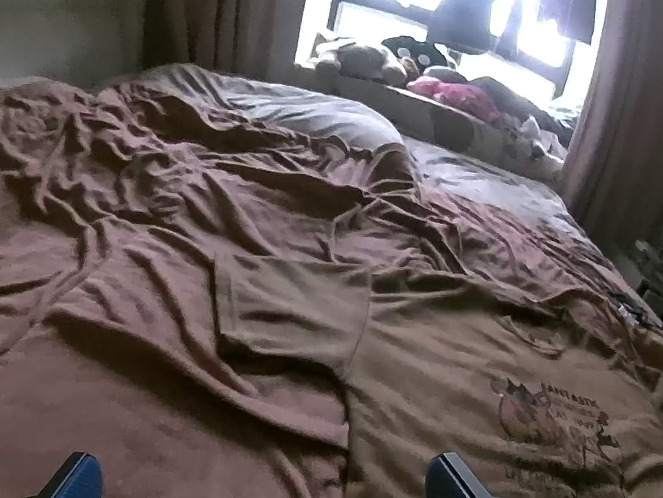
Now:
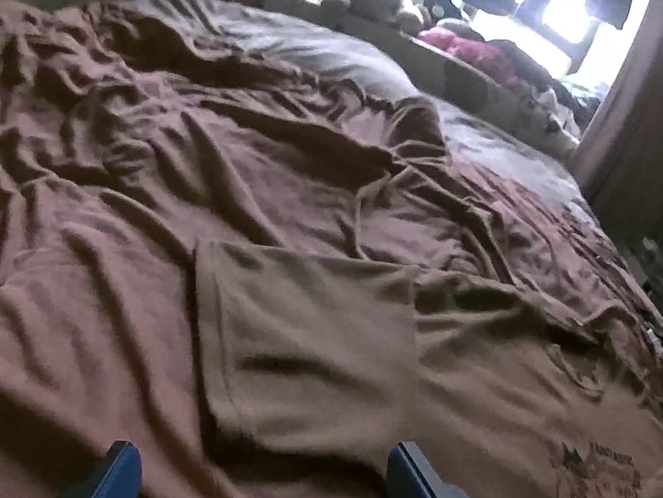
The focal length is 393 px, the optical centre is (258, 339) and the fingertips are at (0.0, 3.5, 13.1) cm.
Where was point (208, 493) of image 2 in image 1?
[218, 376]
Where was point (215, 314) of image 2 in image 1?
[227, 291]
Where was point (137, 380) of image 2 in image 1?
[177, 322]
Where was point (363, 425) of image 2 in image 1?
[325, 348]
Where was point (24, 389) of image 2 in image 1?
[107, 325]
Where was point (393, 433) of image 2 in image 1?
[349, 355]
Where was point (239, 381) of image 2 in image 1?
[242, 323]
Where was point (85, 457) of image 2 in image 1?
[145, 353]
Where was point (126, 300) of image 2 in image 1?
[169, 285]
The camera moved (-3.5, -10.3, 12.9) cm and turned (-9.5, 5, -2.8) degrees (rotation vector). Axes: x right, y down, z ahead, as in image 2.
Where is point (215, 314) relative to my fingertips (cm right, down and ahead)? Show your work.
Match in image 1: (227, 291)
Lens distortion: small
Corrected for the turn = (227, 291) rotated by (9.5, -5, 2.8) degrees = (195, 220)
Parallax in y = 220 - 314 = -94 px
Pixels from centre = 220 - 339 = -119 px
Depth = (focal length · move down - pixels from centre · move ahead) / parallax = (393 · (-10.3) - (-119) · 12.9) / (-94) = (-4047.9 - (-1535.1)) / (-94) = -2512.8 / (-94) = 26.7 cm
Right of the camera = (x - centre x) · depth / focal length = (215 - 258) · 26.7 / 393 = -2.9 cm
Down from the camera = (y - centre y) · depth / focal length = (314 - 339) · 26.7 / 393 = -1.7 cm
From the fingertips = (right, down, depth) - fingertips = (-2.9, -1.7, 26.7) - (0.0, 3.5, 13.1) = (-2.9, -5.2, 13.6) cm
Between the fingers? no
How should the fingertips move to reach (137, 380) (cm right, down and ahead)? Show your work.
Match in image 1: (177, 322)
Lens distortion: small
Corrected for the turn = (177, 322) rotated by (9.5, -5, 2.8) degrees = (141, 249)
Parallax in y = 249 - 380 = -131 px
Pixels from centre = 249 - 339 = -90 px
Depth = (focal length · move down - pixels from centre · move ahead) / parallax = (393 · (-10.3) - (-90) · 12.9) / (-131) = (-4047.9 - (-1161)) / (-131) = -2886.9 / (-131) = 22.0 cm
Right of the camera ≈ -7.0 cm
Down from the camera ≈ 2.3 cm
From the fingertips = (right, down, depth) - fingertips = (-7.0, 2.3, 22.0) - (0.0, 3.5, 13.1) = (-7.0, -1.2, 8.9) cm
Between the fingers? no
